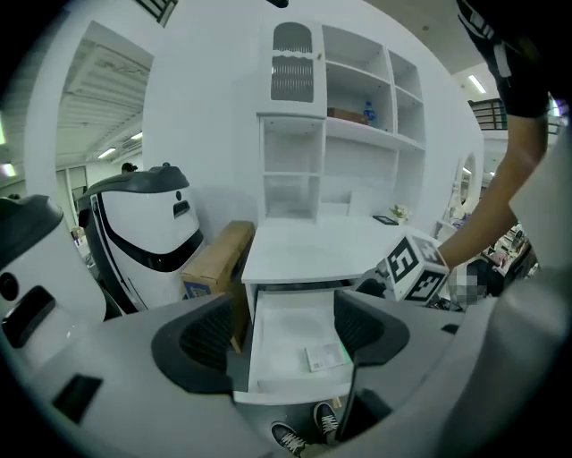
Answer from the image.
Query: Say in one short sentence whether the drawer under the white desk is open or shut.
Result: The drawer is open.
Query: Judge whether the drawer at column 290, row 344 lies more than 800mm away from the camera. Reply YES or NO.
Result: NO
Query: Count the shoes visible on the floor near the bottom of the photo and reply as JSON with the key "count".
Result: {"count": 2}
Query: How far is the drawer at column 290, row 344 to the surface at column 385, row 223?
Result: 859mm
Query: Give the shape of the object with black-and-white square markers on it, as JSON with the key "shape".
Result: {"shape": "cube"}
